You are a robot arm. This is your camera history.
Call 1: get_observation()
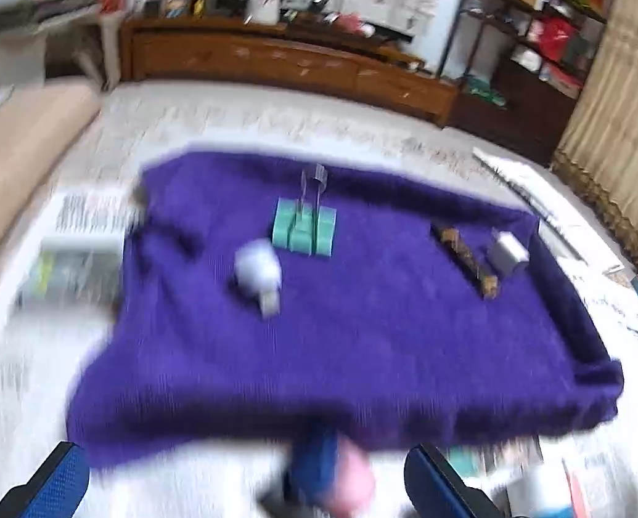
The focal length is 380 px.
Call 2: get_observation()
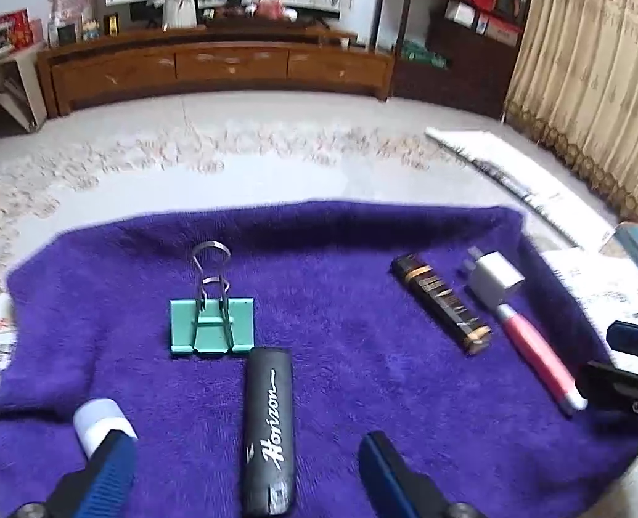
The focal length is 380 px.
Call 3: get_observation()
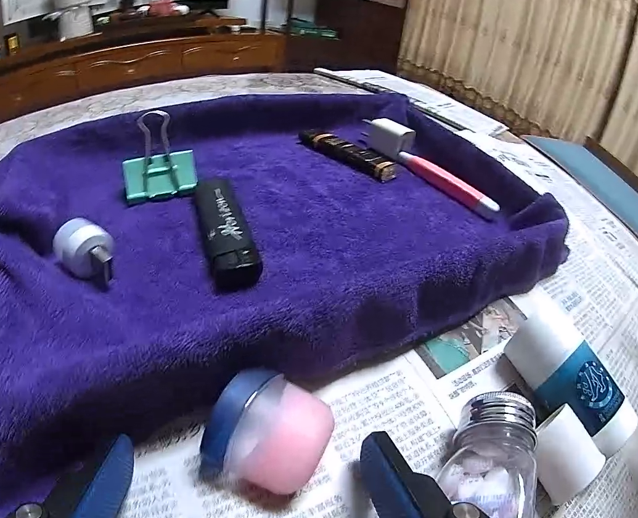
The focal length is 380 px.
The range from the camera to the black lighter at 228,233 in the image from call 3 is 17.2 centimeters.
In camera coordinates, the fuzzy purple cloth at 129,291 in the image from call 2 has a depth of 19.3 centimeters.
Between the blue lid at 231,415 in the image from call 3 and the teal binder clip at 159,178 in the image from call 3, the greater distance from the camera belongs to the teal binder clip.
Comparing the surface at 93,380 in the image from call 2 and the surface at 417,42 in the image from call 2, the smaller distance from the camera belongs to the surface at 93,380 in the image from call 2.
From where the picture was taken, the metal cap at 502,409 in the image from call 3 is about 11.0 centimeters away.
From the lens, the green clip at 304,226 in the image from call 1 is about 25.8 centimeters away.
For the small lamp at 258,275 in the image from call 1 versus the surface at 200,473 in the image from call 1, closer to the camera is the surface at 200,473 in the image from call 1.
